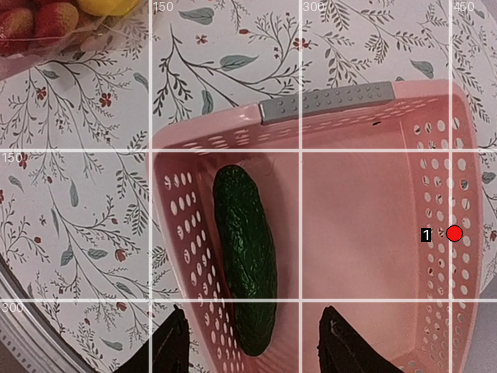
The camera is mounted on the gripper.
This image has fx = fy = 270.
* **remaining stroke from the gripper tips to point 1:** 7 centimeters
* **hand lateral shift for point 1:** Right: 16 centimeters
